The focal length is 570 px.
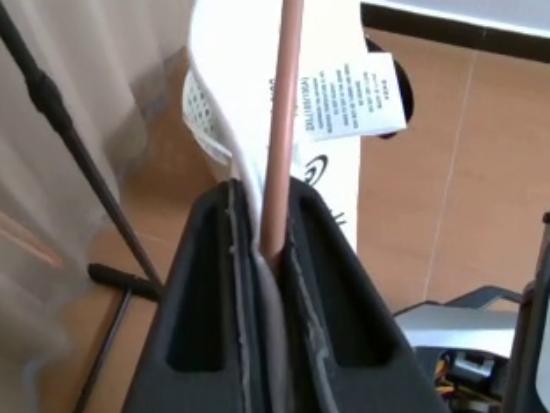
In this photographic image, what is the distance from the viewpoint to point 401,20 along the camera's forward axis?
68.82 inches

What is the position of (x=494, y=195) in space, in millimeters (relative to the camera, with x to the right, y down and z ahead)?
(558, -26, 1543)

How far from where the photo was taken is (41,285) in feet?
3.91

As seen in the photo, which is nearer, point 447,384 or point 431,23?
point 447,384

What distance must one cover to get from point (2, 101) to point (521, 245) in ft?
4.03

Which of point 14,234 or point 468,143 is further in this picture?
point 468,143

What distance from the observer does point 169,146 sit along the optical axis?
161.9cm

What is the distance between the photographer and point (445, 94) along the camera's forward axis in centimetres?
169.3

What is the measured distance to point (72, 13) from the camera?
99.0 centimetres

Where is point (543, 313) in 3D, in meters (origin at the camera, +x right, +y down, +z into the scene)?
(0.210, 0.085, 0.472)

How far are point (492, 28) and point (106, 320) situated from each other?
1.33 meters

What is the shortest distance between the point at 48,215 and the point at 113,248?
1.103ft

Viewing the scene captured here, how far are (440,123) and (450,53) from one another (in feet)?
0.83

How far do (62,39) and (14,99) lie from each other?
15.3 cm

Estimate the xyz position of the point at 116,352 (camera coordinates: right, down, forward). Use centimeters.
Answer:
(-38.8, 35.5, 134.8)

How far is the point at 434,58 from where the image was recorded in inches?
68.84

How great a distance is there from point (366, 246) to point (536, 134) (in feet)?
1.87

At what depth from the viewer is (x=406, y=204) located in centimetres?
153.9

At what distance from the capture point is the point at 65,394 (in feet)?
4.27

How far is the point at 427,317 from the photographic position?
3.646 feet
